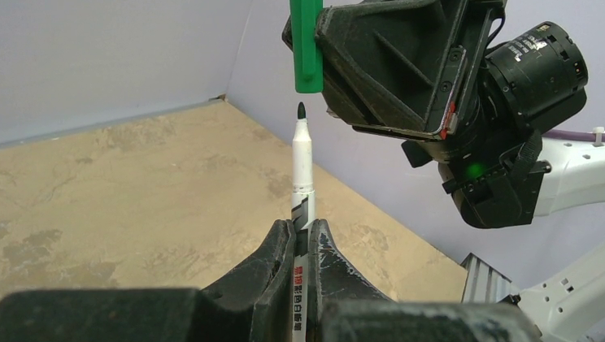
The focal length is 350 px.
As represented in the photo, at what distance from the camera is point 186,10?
706mm

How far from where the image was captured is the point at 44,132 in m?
0.609

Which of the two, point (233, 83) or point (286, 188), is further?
point (233, 83)

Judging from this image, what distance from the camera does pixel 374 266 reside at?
0.628 meters

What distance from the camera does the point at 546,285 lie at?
0.413 meters

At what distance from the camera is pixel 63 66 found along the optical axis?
575 mm

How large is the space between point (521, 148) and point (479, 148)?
29 mm

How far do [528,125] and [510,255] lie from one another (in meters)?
0.599

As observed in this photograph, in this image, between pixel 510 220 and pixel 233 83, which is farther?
pixel 233 83

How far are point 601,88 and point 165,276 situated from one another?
728mm

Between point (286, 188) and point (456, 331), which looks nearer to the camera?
point (456, 331)

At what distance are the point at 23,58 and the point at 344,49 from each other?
0.583 meters

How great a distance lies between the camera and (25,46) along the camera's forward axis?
0.517m

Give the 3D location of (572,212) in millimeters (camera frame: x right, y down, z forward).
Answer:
(512, 78, 628)

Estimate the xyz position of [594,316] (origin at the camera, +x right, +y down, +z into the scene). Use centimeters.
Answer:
(33.5, 16.7, 38.0)

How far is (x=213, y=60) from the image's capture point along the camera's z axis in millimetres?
849

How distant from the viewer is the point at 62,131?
625 mm

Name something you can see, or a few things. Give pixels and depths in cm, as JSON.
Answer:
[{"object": "green cap", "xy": [305, 32], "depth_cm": 12.6}, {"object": "white pen", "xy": [302, 162], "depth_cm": 14.0}]
